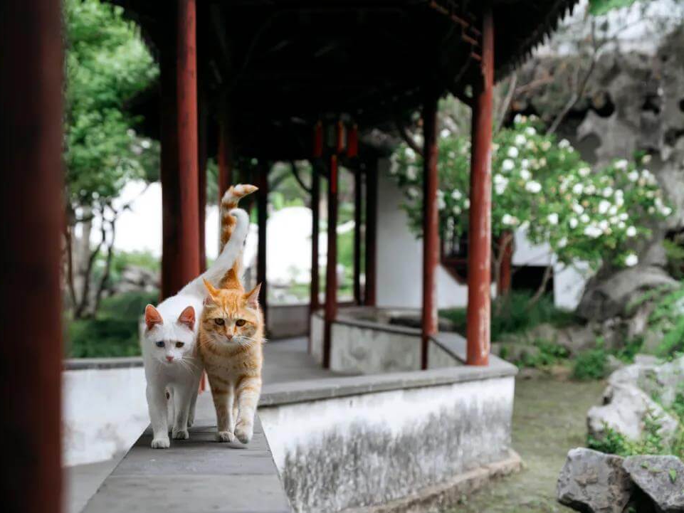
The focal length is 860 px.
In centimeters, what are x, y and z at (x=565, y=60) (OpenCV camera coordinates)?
(370, -325, 1418)

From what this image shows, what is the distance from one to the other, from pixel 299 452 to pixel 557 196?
25.2 feet

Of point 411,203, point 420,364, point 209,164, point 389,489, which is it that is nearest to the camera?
point 389,489

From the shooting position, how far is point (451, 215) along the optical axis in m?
12.8

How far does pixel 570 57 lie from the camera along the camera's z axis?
1420 cm

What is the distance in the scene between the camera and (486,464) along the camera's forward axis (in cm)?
662

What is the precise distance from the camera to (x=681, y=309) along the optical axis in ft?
34.0

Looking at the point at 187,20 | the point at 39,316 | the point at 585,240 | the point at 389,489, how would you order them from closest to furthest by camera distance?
the point at 39,316 < the point at 187,20 < the point at 389,489 < the point at 585,240

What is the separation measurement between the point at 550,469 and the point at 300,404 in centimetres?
301

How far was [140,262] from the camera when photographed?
26.0 m

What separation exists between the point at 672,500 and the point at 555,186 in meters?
7.31

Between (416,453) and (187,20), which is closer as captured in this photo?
(187,20)

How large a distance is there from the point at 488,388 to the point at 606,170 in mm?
6498

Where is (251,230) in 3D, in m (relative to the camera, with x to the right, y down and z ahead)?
(-2.17, -0.63, 20.58)

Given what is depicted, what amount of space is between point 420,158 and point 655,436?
7614mm

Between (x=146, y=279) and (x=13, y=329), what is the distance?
24333 mm

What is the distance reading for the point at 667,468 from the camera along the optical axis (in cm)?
492

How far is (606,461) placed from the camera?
5.23 metres

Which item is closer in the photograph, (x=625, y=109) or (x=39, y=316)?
(x=39, y=316)

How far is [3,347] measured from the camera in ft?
3.53

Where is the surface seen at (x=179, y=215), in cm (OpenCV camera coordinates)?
(-88, -22, 466)

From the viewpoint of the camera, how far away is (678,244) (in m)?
14.9

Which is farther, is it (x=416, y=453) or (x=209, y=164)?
(x=209, y=164)
